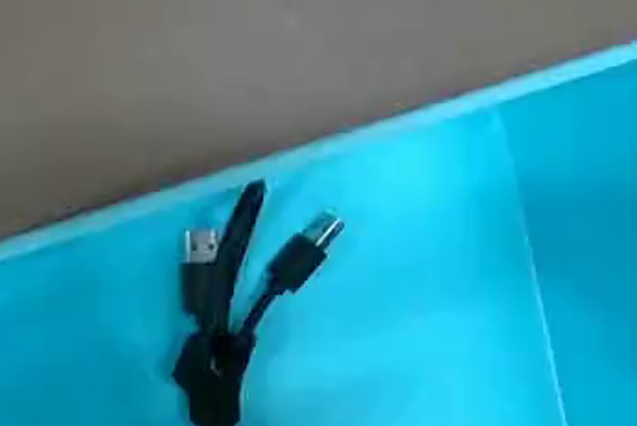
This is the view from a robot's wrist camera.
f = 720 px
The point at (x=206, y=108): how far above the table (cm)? 0.0 cm
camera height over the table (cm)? 26.2 cm
